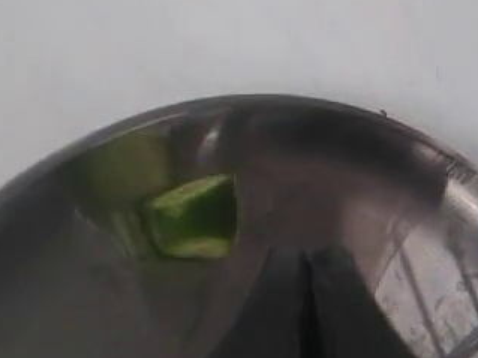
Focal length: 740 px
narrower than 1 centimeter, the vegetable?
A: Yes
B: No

B

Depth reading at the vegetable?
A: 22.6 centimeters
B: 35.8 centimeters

A

